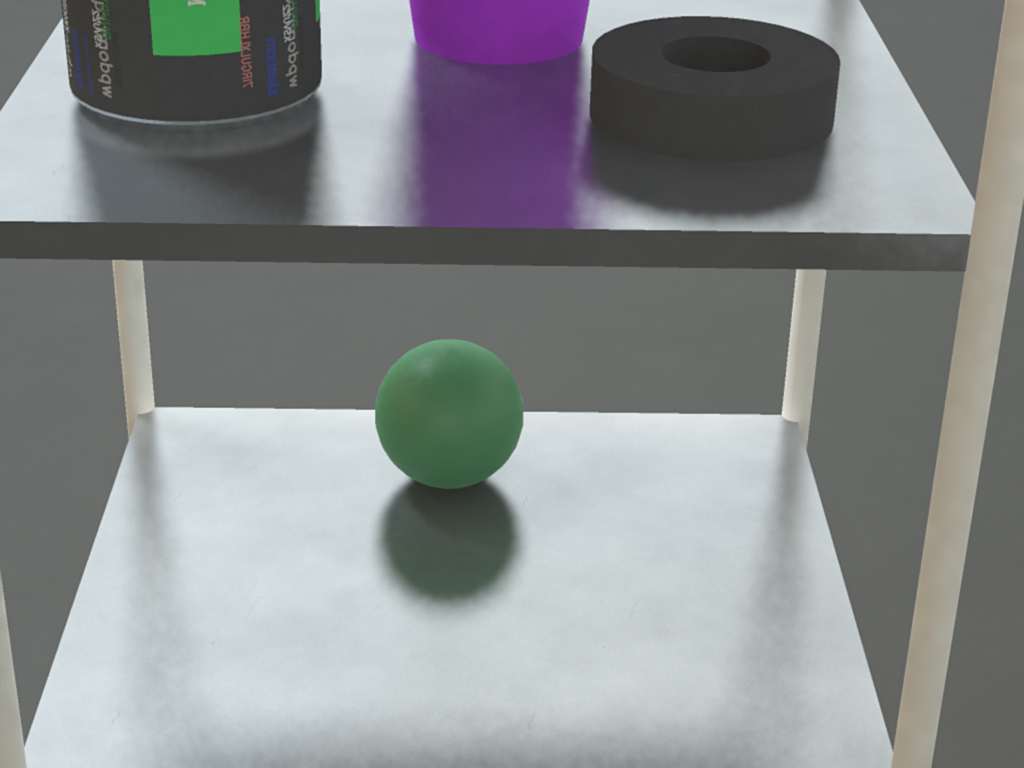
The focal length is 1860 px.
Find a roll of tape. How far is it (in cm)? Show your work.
Location: (713, 103)
Opposite edges: (591, 80), (836, 97)
Apparent size = √((836 − 591)² + (97 − 80)²) = 246 px
Real size ≈ 7.0 cm
Depth = focal length × real size ÷ apparent size = 1860 × 7.0 ÷ 246 = 52.9 cm
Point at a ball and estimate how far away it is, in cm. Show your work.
Location: (449, 414)
Opposite edges: (396, 466), (501, 362)
Apparent size = √((501 − 396)² + (466 − 362)²) = 148 px
Real size ≈ 5.5 cm
Depth = focal length × real size ÷ apparent size = 1860 × 5.5 ÷ 148 = 69.1 cm
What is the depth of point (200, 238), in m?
0.475
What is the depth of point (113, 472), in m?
1.098
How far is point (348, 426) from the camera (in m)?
0.757
